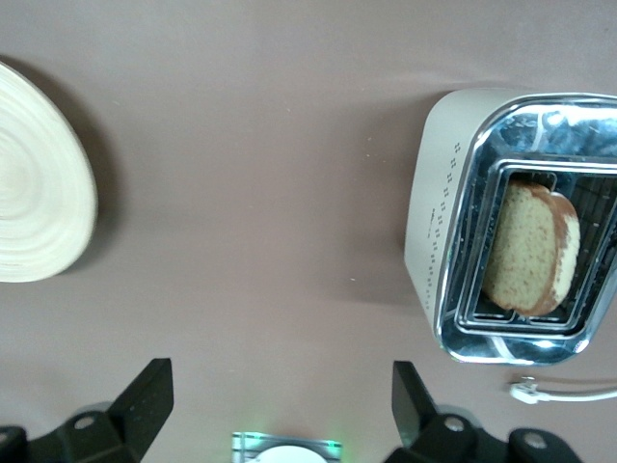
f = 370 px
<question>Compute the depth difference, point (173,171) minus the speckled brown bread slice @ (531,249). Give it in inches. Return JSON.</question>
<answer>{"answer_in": 7.3}</answer>
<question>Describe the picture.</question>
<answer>A view from above shows a slice of bread in a white and silver toaster, a round cream-colored disc on the left, and black gripper fingers at the bottom, over a plain greyish surface.</answer>
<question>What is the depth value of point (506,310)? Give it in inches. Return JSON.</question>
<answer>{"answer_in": 13.7}</answer>
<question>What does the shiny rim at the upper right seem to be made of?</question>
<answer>It seems to be made of polished metal.</answer>
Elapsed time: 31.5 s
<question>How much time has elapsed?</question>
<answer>31.5 s</answer>
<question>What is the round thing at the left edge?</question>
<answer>A cream-colored disc with circular ridges</answer>
